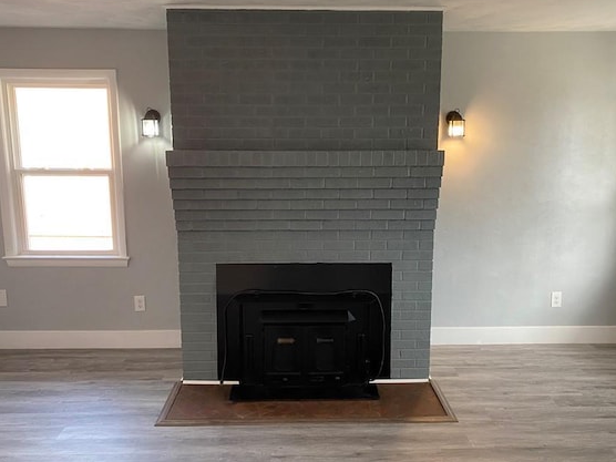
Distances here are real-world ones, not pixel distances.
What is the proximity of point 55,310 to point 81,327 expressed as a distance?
0.70ft

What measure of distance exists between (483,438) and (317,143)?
1791 mm

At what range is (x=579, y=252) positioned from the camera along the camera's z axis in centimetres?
370

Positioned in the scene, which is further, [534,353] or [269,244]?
[534,353]

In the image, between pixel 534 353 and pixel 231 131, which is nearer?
pixel 231 131

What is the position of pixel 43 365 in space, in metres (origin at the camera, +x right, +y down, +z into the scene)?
(-1.76, 0.89, 3.45)

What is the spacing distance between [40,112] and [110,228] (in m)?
0.91

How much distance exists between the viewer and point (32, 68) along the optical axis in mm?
3428

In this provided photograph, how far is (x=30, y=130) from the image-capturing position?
11.7ft

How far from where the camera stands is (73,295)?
3.69 m

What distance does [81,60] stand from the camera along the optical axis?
343cm

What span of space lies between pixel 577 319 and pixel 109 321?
3436 mm

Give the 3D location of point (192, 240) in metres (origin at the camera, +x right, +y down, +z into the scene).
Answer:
(-0.68, 0.06, 3.04)

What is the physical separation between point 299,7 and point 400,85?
700mm

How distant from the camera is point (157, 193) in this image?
3574 millimetres

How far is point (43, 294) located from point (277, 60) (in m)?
2.35

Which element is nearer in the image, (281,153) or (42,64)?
(281,153)

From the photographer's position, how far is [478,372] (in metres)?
3.29

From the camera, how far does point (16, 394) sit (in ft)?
9.94

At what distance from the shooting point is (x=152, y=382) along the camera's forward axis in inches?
125

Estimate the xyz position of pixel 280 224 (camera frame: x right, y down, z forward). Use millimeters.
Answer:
(-158, -39, 3012)
